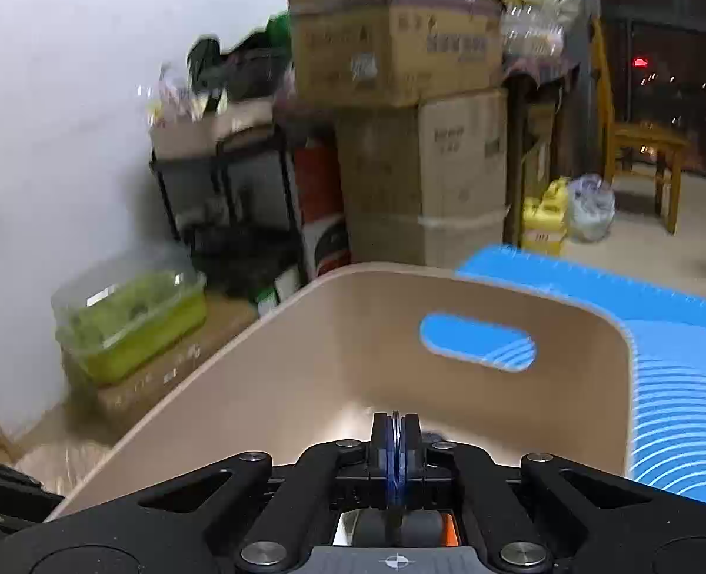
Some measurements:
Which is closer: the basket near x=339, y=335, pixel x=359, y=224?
The basket near x=339, y=335.
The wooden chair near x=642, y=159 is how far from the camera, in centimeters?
191.3 centimeters.
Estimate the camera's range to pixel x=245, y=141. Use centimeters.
88.8 centimeters.
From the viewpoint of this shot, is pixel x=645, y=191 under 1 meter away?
Nope.
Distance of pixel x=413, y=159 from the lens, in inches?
34.9 inches.
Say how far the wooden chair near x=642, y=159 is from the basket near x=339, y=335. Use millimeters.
2338 millimeters.
